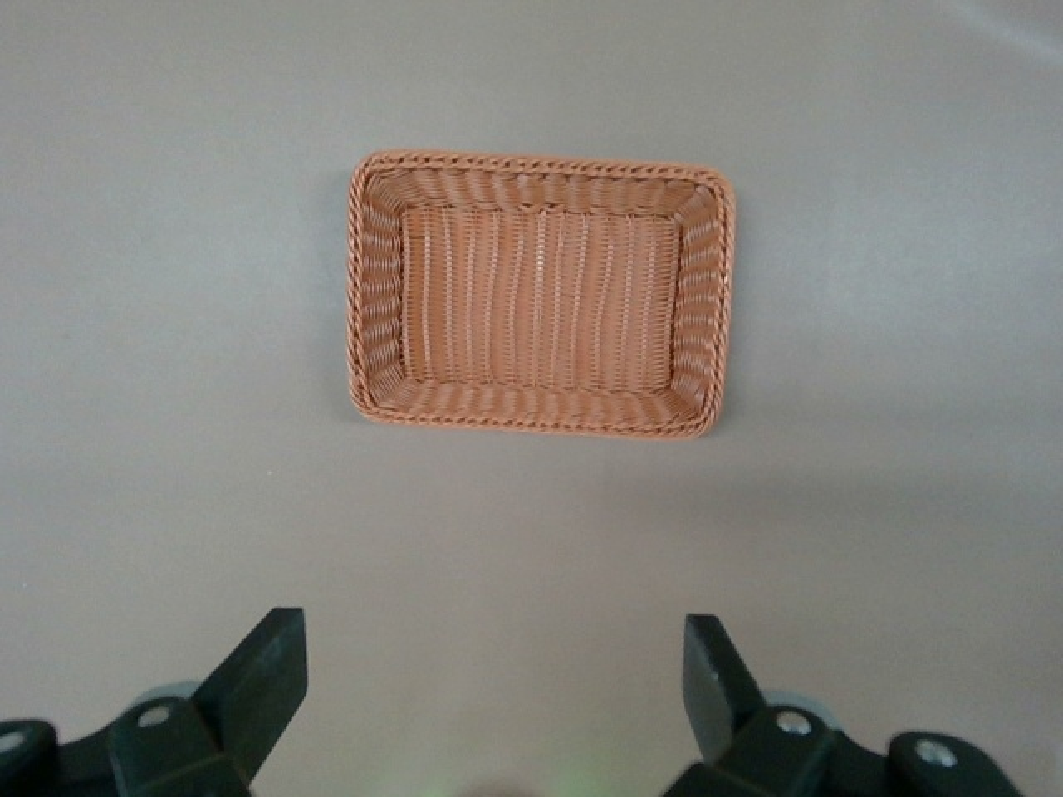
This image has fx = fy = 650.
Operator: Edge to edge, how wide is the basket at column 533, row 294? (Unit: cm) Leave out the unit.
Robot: 24.4
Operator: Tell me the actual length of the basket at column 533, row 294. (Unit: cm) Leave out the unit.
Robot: 34.2
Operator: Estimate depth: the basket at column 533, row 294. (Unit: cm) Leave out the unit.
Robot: 63.5
